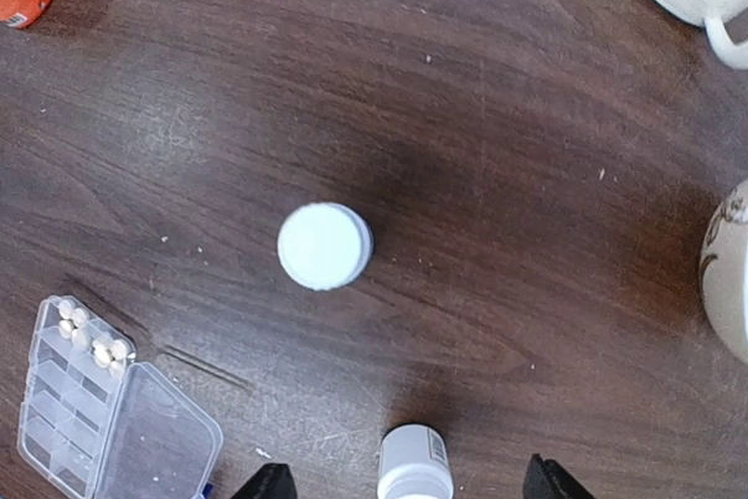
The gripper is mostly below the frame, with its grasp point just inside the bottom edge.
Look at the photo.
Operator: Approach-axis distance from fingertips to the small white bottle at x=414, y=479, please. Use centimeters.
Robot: Approximately 4.5 centimeters.
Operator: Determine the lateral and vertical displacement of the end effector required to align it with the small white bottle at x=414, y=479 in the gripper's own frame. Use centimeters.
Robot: Right: 0.3 centimeters, down: 5.8 centimeters.
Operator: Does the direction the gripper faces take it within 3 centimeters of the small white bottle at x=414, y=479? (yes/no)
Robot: no
